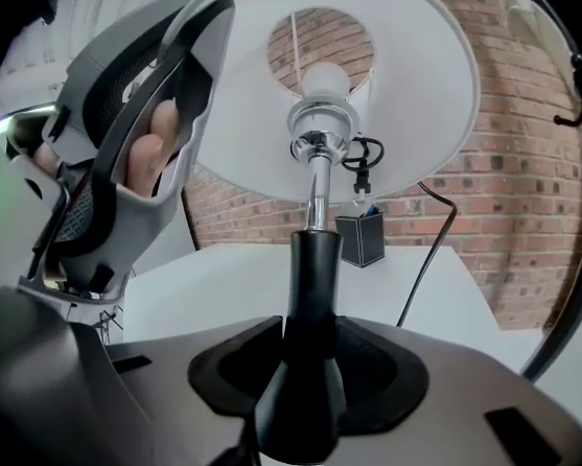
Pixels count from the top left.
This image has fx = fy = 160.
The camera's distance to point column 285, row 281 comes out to 14.8 inches.
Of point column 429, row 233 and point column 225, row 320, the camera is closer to point column 225, row 320.
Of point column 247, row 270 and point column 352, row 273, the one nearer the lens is point column 352, row 273.
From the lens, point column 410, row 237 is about 16.0 inches away.
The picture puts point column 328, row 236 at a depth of 3.8 inches.
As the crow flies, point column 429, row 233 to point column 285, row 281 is 17.4 inches.
